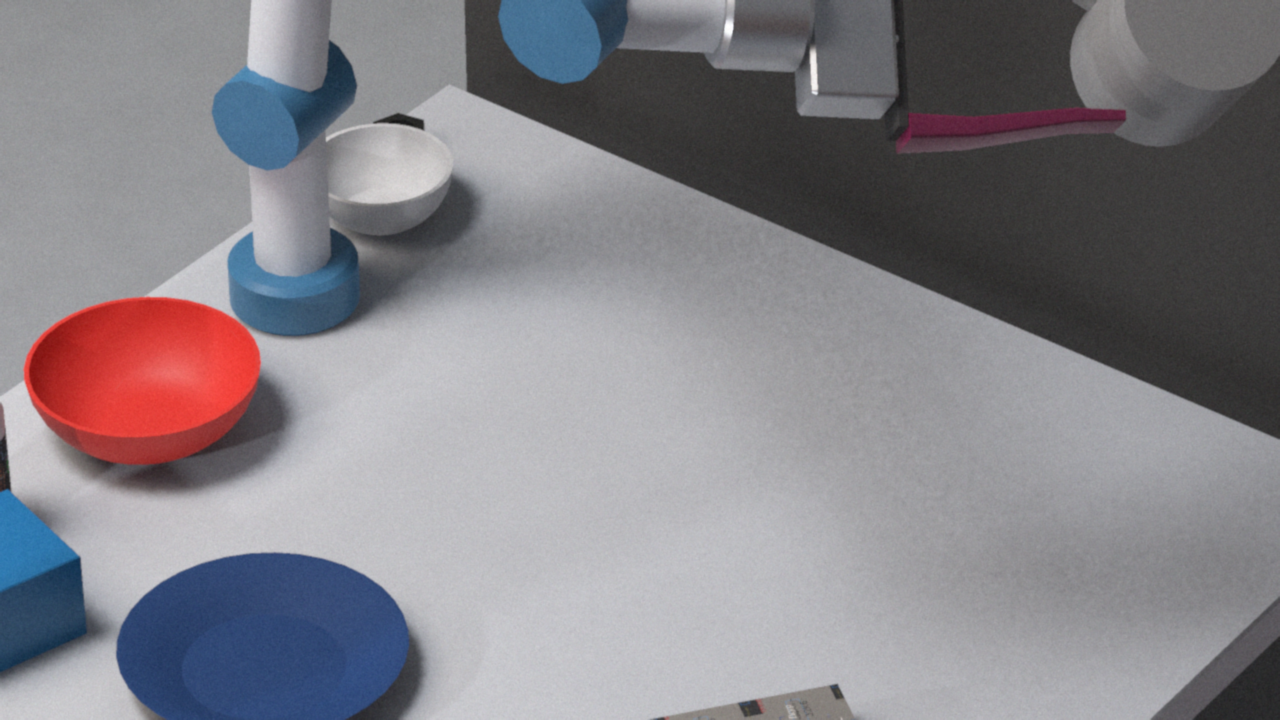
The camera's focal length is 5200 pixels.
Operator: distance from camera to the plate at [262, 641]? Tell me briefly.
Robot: Roughly 9 ft.
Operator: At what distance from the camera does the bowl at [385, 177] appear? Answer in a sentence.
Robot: It's 11 ft away.
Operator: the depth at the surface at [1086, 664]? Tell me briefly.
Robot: Around 9 ft.
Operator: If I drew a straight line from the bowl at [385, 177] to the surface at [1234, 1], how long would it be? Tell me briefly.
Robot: Somewhere around 2 ft.
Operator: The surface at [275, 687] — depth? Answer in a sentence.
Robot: I'd estimate 9 ft.
